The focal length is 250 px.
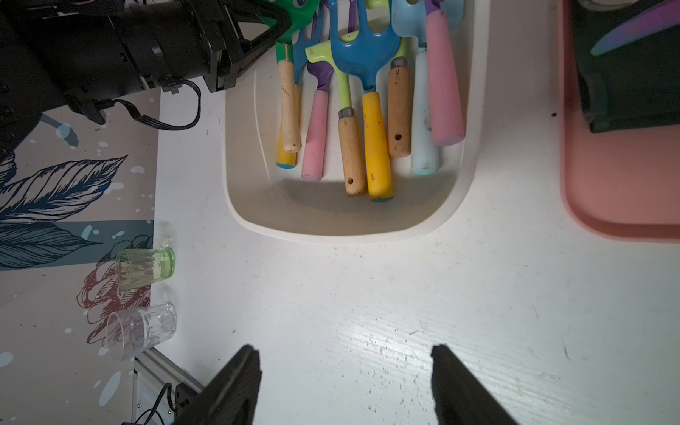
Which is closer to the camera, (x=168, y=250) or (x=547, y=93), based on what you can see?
(x=547, y=93)

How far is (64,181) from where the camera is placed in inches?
20.11

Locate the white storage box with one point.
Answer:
(330, 236)

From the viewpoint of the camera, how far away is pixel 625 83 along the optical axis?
0.17 m

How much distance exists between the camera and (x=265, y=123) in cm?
35.1

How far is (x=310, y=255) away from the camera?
33.8 cm

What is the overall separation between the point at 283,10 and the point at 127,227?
1.943ft

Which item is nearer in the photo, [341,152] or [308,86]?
[341,152]

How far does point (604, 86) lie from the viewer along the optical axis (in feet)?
0.55

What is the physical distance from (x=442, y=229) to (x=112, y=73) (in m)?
0.30

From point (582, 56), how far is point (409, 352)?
0.28 metres

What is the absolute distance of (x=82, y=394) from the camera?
21.79 inches

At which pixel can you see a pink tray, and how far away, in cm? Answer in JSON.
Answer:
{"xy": [625, 224], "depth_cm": 18.0}

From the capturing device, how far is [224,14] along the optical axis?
215 millimetres

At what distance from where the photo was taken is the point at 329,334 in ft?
1.04

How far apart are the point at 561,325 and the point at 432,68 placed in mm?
221

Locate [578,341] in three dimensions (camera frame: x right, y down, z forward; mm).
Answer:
(184, 93, 195)

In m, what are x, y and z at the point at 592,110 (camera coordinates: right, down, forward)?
(0.170, -0.064, 0.171)

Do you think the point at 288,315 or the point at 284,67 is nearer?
the point at 284,67
